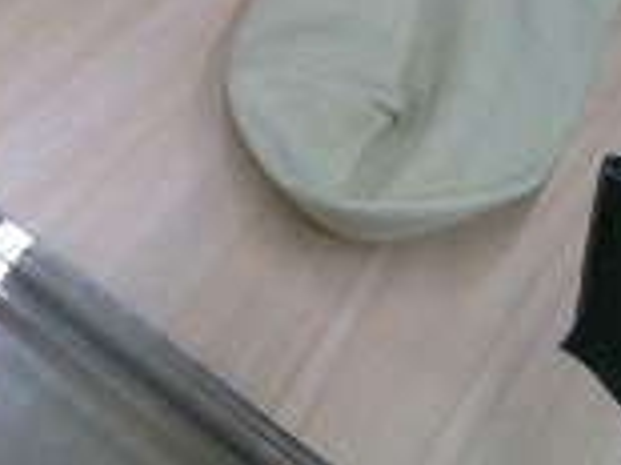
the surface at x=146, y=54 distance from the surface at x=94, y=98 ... 1.5 cm
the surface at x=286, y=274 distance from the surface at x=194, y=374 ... 2.6 cm
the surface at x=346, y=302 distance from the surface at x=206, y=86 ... 4.9 cm
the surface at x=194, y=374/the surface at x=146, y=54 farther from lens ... the surface at x=146, y=54
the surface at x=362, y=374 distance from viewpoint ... 15.1 cm
